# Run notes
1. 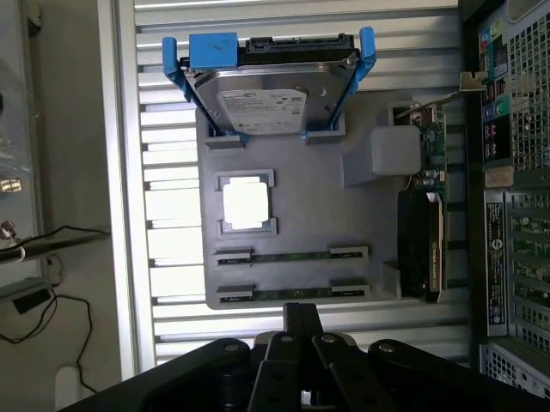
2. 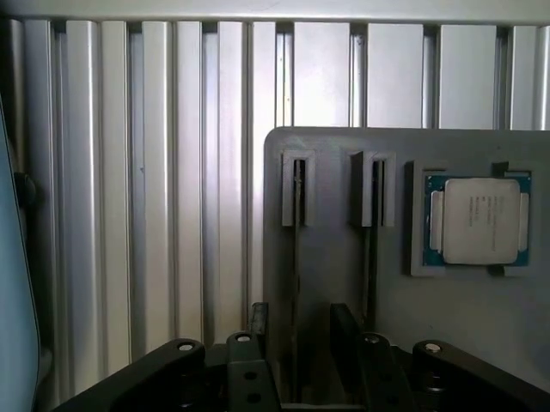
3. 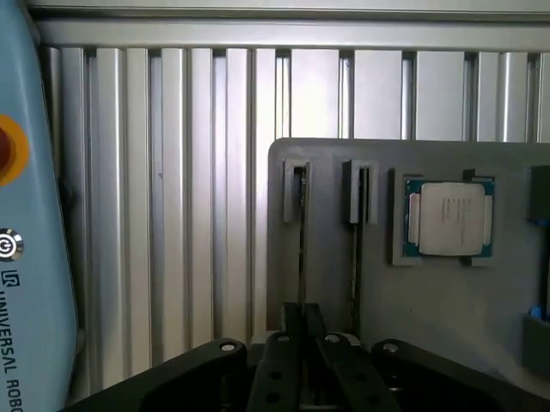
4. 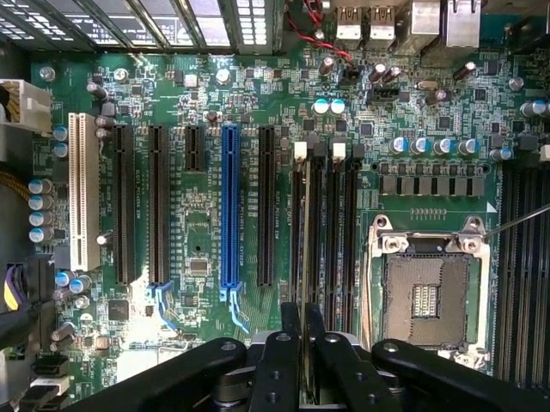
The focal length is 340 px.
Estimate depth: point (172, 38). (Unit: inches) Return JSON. {"result_in": 7.0}
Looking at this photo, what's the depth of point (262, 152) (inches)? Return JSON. {"result_in": 7.4}
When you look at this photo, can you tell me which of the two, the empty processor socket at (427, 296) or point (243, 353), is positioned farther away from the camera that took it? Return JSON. {"result": "empty processor socket at (427, 296)"}
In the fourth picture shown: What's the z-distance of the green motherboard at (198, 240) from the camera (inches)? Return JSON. {"result_in": 7.8}
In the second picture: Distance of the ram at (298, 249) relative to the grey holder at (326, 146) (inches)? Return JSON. {"result_in": 2.2}
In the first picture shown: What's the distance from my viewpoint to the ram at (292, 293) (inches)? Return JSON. {"result_in": 13.2}
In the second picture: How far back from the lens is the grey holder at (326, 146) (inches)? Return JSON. {"result_in": 6.9}
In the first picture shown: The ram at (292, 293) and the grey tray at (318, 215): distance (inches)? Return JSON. {"result_in": 3.2}
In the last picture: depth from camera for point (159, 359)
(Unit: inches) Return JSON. {"result_in": 7.7}
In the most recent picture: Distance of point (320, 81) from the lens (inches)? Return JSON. {"result_in": 7.7}
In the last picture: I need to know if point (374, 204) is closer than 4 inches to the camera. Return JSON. {"result": false}
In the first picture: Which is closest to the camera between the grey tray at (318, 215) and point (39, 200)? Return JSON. {"result": "grey tray at (318, 215)"}
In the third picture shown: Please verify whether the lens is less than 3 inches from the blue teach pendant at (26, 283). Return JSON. {"result": false}
